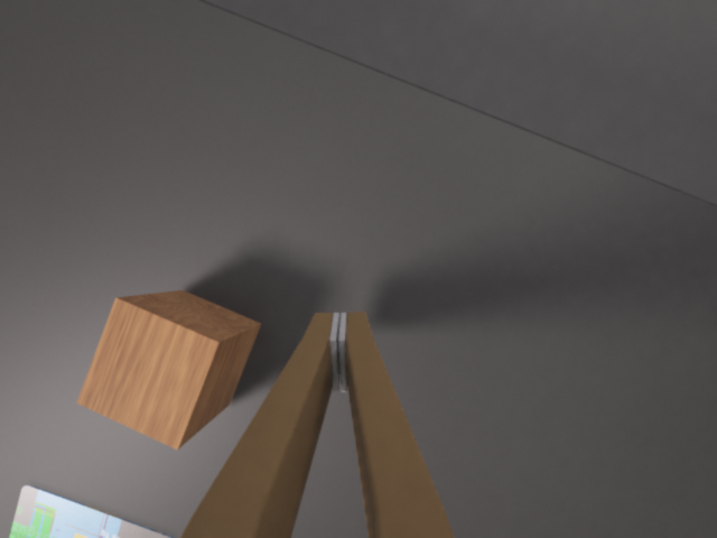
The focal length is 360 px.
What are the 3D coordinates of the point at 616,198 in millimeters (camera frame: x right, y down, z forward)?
(115, -31, 160)

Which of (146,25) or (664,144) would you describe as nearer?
(146,25)

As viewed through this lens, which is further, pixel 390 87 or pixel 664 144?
pixel 664 144

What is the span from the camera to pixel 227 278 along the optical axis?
17.6 centimetres

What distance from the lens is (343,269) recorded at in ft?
0.561

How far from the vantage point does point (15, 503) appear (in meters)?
0.187

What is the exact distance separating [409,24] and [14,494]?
124.0 centimetres

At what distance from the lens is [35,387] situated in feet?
0.608

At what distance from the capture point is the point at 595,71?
3.292ft

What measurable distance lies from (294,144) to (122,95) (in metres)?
0.092

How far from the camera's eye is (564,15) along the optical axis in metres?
1.010

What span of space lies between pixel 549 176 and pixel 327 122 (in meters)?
0.105

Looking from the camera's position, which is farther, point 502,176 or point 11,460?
point 11,460

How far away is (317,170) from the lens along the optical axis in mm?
172

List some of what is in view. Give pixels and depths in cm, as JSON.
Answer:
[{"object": "cube", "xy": [167, 364], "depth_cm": 13.3}]

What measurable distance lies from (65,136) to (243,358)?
146mm

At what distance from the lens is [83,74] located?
0.596 ft

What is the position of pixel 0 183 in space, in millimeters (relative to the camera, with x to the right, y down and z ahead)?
(-185, -44, 186)
